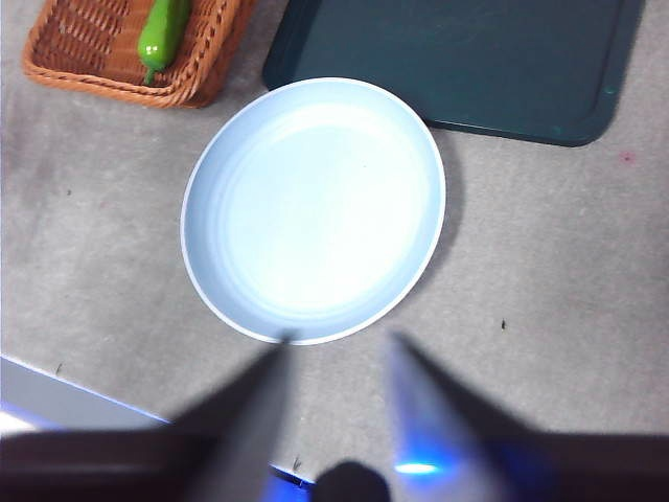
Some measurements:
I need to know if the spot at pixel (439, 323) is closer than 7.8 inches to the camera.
No.

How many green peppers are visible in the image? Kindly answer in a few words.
One green pepper

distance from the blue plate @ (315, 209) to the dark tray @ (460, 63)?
6.0 inches.

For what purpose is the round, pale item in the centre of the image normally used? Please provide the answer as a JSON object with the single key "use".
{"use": "holding or serving food"}

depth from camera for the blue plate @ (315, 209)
14.2 inches.

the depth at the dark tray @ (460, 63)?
13.9 inches.

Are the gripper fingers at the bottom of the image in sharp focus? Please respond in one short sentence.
No, the gripper fingers appear blurred.

